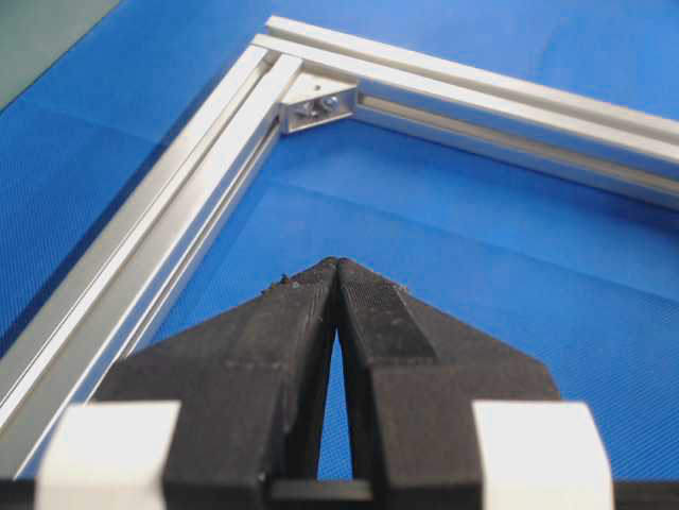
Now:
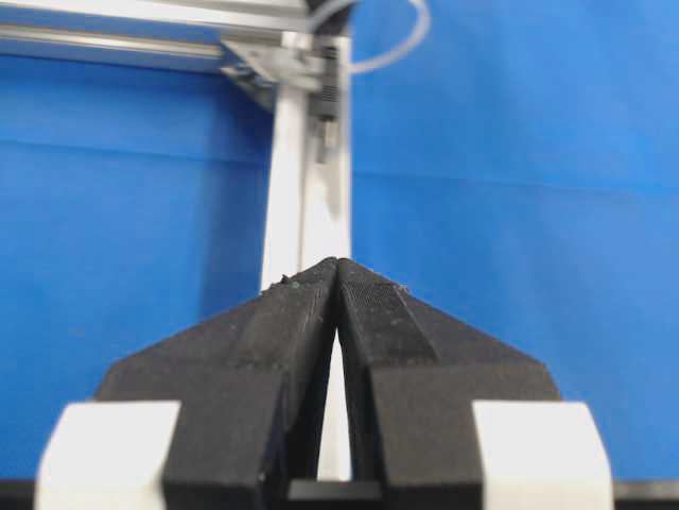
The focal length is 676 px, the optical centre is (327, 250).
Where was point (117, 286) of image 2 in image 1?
[619, 428]
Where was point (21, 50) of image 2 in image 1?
[505, 157]
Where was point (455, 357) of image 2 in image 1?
on the gripper
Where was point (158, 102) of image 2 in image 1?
[635, 234]
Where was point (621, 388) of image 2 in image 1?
out of view
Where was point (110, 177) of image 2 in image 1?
[599, 307]
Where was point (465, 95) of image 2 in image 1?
out of view
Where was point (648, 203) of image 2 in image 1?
out of view
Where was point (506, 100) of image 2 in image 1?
out of view
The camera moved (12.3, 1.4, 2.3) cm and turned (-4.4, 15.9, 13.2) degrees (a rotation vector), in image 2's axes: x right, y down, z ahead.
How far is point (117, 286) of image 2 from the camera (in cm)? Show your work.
Match in image 1: (619, 428)
Lens distortion: small
Corrected for the turn = (619, 428) rotated by (4.4, -15.9, -13.2) degrees = (438, 318)
Shift in x = 438 - 117 = 321 px
Pixels from centre = 438 - 327 = 111 px
Depth = (focal length · move right - pixels from centre · move ahead) / shift = (676 · 12.3 - 111 · 2.3) / 321 = (8314.8 - 255.3) / 321 = 8059.5 / 321 = 25.1 cm
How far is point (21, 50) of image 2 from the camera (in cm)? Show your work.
Match in image 1: (505, 157)
Lens distortion: small
Corrected for the turn = (505, 157) rotated by (4.4, -15.9, -13.2) degrees = (285, 91)
Shift in x = 285 - 21 = 264 px
Pixels from centre = 285 - 327 = -42 px
Depth = (focal length · move right - pixels from centre · move ahead) / shift = (676 · 12.3 - (-42) · 2.3) / 264 = (8314.8 - (-96.6)) / 264 = 8411.4 / 264 = 31.9 cm
